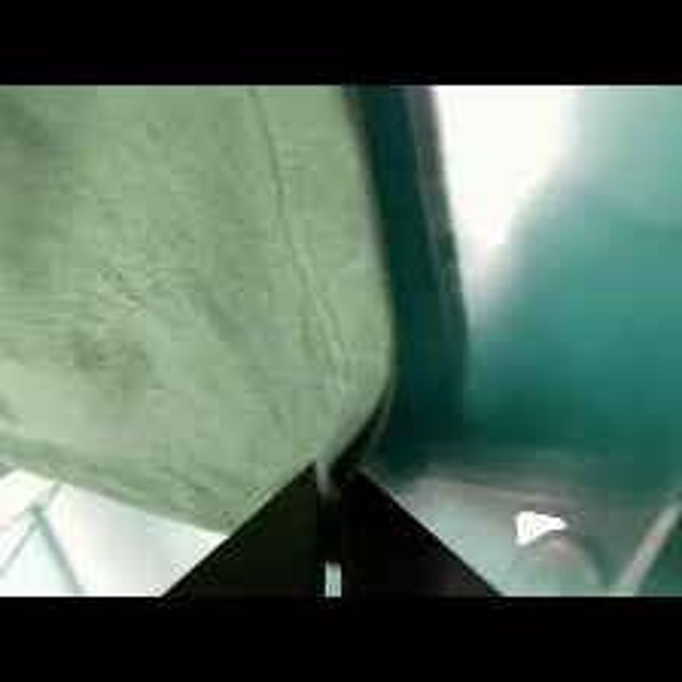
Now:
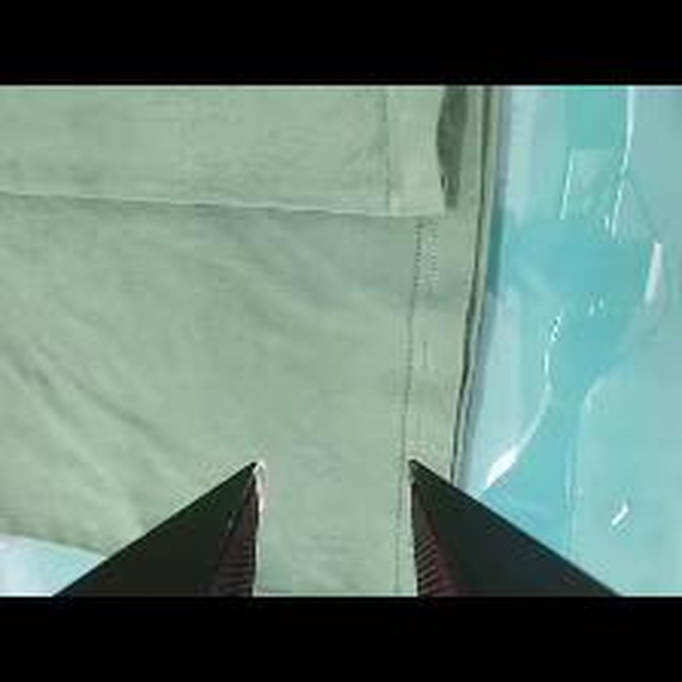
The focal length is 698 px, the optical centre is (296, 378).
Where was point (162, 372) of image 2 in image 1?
out of view
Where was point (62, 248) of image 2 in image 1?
out of view
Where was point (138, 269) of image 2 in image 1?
out of view
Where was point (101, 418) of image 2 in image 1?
out of view
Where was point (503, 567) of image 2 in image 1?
on the gripper
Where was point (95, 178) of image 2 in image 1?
out of view
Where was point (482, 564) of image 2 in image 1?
on the gripper
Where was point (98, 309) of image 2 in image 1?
out of view
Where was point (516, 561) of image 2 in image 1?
on the gripper
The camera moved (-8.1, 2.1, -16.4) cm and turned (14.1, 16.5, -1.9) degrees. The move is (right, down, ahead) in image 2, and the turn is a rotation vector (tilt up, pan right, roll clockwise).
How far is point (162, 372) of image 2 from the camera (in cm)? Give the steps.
Same point in image 1: out of view, so can't triangulate
Depth by eye ≈ 33.6 cm
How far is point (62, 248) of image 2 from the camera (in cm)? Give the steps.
Same point in image 1: out of view, so can't triangulate
Depth by eye ≈ 32.9 cm
